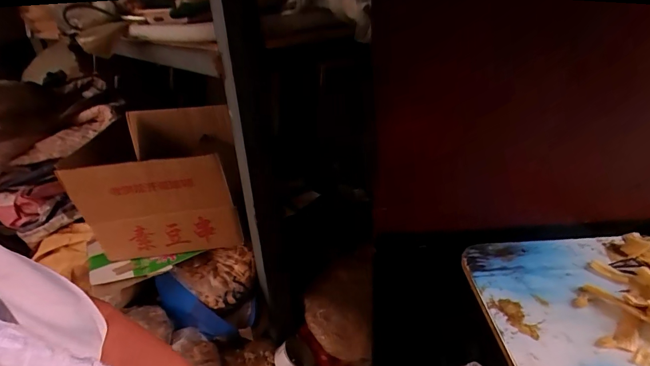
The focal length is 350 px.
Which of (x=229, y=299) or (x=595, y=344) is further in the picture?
(x=229, y=299)

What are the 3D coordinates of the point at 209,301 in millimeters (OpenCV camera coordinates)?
(-239, 244, 714)

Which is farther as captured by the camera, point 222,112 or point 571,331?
point 222,112

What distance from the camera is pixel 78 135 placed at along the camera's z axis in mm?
919

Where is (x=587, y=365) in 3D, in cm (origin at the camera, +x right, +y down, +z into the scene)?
(25.7, 17.8, 33.8)

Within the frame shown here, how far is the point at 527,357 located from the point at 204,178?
21.17 inches

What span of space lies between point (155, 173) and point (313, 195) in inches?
15.59

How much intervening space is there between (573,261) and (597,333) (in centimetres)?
10.9

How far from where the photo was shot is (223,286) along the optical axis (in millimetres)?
726

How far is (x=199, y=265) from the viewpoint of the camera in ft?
2.468

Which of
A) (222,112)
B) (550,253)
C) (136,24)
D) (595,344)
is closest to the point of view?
(595,344)

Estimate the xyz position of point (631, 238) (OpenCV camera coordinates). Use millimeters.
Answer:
(417, 76, 470)

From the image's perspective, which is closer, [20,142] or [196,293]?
[196,293]

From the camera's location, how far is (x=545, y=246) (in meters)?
0.482

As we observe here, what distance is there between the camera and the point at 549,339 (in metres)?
0.364

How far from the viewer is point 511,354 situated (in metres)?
0.357

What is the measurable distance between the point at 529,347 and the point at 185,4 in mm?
810

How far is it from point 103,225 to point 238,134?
1.138ft

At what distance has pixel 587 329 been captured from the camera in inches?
14.56

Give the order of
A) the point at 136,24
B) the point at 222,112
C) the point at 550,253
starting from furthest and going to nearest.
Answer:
1. the point at 222,112
2. the point at 136,24
3. the point at 550,253

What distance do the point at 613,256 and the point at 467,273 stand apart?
0.626 ft

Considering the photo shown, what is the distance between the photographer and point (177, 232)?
0.703m

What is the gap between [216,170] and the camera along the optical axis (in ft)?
2.028
